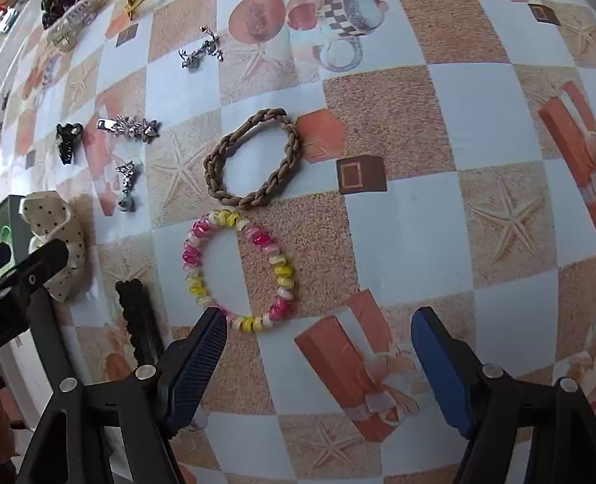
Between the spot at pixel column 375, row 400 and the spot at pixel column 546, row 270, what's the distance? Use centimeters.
~13.2 cm.
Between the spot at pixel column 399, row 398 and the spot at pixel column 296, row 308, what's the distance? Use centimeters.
~8.5 cm.
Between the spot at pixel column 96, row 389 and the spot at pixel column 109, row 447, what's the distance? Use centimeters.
~28.2 cm.
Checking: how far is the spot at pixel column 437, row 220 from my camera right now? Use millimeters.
~145 mm.
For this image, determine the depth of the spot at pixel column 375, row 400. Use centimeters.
~15.7 cm.
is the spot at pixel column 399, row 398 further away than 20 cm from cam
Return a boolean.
False
